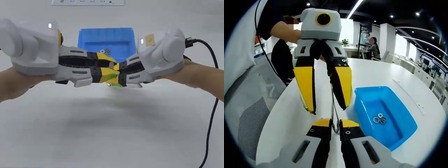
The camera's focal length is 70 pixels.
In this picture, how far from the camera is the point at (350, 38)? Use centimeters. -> 363.7 cm
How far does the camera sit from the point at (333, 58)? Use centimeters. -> 10.0 cm
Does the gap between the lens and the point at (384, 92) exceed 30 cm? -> No
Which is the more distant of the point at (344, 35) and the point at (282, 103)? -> The point at (344, 35)
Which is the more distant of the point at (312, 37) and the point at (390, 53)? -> The point at (390, 53)
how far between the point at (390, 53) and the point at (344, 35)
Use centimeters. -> 283.2 cm
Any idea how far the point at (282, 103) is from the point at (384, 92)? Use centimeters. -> 33.8 cm
